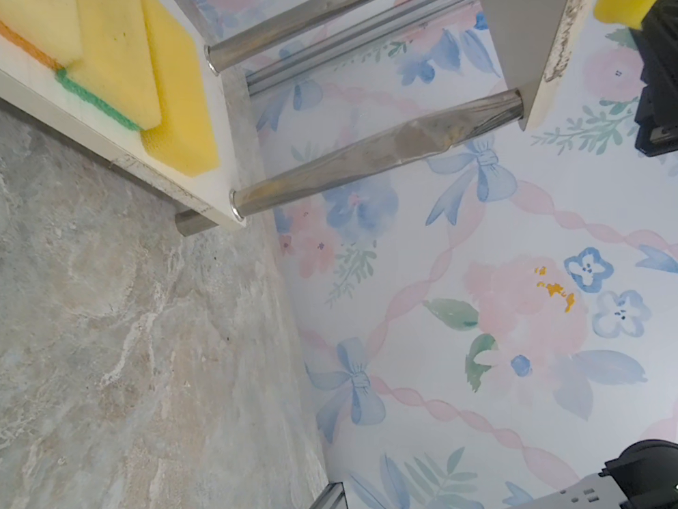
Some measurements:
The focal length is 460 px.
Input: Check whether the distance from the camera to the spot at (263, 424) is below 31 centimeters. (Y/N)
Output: N.
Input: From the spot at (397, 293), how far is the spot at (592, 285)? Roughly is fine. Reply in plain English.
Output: Between the spot at (397, 293) and the spot at (592, 285), the distance is 29 centimeters.
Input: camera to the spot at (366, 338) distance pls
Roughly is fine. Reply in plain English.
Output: The spot at (366, 338) is at a depth of 82 centimeters.
